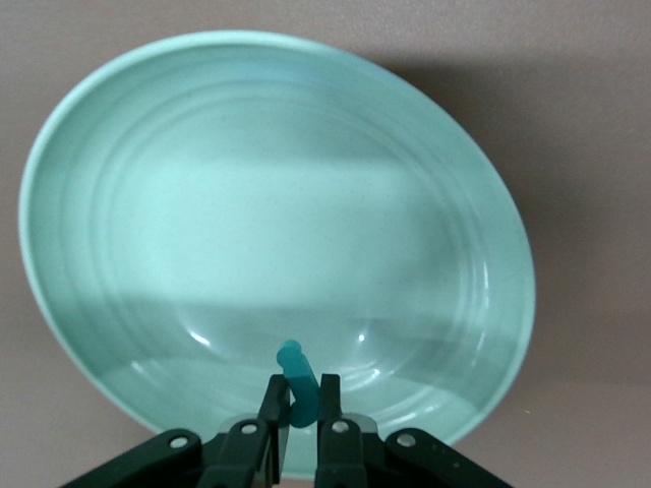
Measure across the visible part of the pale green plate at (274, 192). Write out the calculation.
Physical size ≈ 18.6 cm
Edge pixels: (20, 230), (527, 242)
Size in pixels = √((527 − 20)² + (242 − 230)²) = 507 px
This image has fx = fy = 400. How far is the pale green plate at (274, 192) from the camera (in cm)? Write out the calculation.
Depth = focal length × physical size ÷ size in pixels = 400 × 18.6 ÷ 507 = 14.7 cm
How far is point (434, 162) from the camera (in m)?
0.136
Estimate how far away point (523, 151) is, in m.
0.137
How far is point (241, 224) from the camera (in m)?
0.162
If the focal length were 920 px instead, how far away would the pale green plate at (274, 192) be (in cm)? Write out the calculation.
Depth = focal length × physical size ÷ size in pixels = 920 × 18.6 ÷ 507 = 33.8 cm
